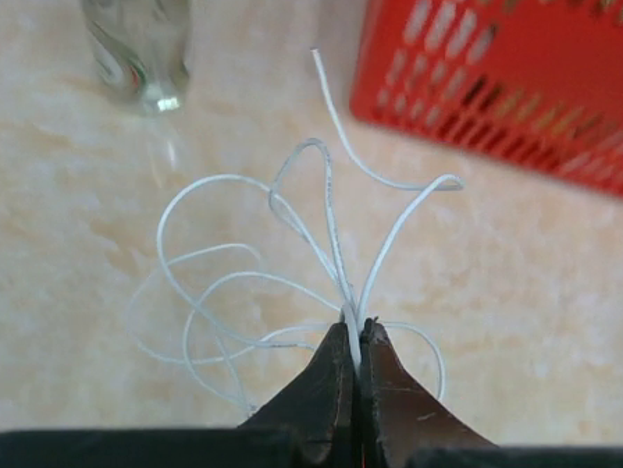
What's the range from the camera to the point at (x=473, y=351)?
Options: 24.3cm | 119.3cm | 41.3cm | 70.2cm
41.3cm
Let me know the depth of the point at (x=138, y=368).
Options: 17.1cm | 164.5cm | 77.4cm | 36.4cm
36.4cm
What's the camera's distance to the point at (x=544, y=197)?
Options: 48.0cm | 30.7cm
48.0cm
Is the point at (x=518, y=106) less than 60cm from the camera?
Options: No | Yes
Yes
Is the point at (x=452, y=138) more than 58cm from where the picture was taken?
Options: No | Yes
No
